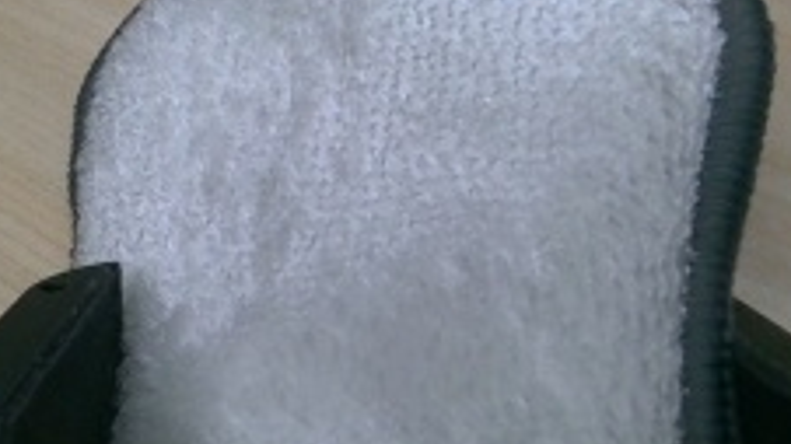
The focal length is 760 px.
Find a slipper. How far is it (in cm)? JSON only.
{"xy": [425, 110], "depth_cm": 9.2}
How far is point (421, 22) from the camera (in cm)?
9.5
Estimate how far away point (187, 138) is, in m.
0.10
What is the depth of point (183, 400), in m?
0.09
